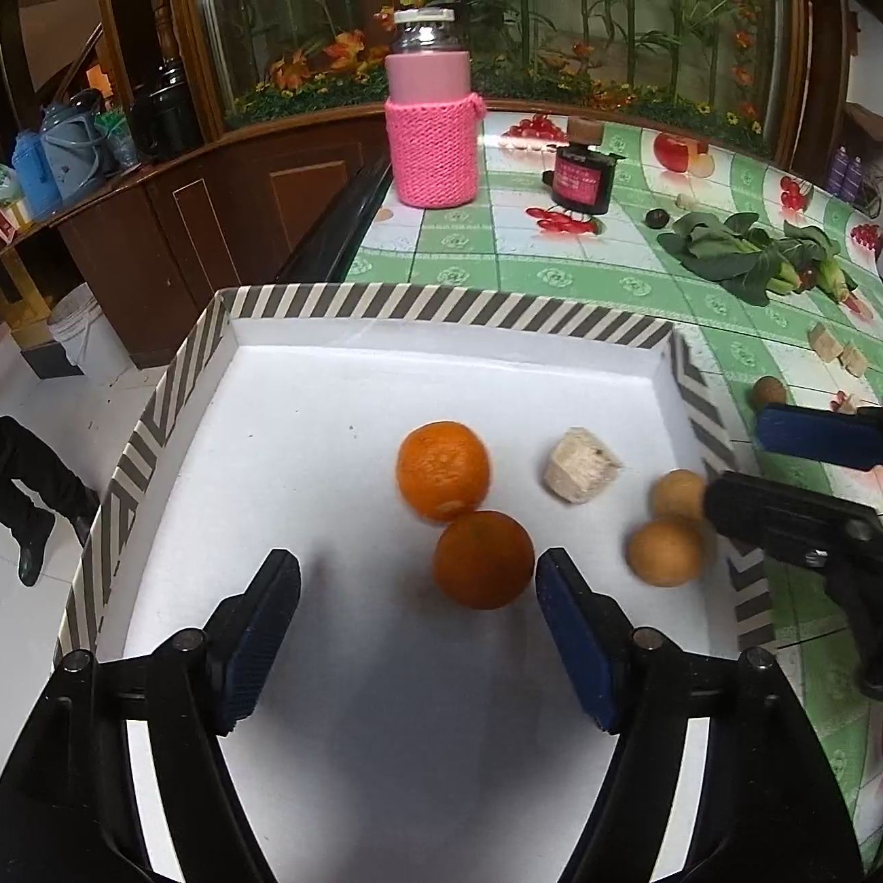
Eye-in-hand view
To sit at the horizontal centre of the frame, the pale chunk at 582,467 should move left.
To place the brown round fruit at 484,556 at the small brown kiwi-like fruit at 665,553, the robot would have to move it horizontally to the right in the image.
